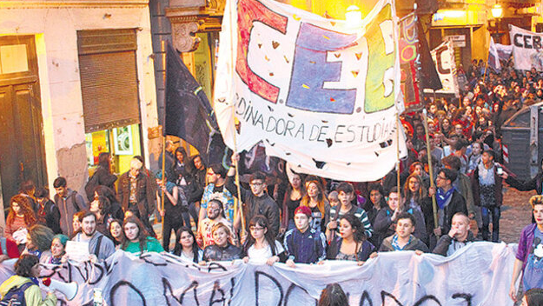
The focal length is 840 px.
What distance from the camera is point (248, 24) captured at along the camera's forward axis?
9.88 m

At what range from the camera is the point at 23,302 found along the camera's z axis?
6949 millimetres

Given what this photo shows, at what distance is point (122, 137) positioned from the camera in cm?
1702

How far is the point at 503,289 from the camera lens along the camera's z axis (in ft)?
25.9

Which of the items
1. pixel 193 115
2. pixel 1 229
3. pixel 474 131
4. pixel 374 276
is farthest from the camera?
pixel 474 131

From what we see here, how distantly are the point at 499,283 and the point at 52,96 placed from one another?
30.7 feet

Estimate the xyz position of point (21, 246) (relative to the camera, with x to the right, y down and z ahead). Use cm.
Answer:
(-286, 107, 973)

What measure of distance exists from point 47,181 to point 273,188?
448 cm

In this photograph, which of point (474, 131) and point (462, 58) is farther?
point (462, 58)

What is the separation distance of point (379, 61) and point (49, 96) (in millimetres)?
7013

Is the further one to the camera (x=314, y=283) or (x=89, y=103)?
(x=89, y=103)

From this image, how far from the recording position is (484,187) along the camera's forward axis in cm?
1218

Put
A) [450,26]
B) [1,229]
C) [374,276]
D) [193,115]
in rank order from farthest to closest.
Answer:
[450,26] → [1,229] → [193,115] → [374,276]

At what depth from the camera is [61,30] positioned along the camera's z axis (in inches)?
592

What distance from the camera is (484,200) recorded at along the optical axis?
12198mm

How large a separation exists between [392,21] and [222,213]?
302cm

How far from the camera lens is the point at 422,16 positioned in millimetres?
29311

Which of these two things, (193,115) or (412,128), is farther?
(412,128)

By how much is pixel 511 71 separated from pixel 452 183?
86.7ft

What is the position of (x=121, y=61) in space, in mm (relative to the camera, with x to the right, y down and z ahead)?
(-2956, -1803, 16707)

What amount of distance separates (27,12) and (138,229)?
262 inches

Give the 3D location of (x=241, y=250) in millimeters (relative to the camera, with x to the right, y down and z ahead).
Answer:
(-310, 1028, 8883)

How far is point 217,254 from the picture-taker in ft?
28.5
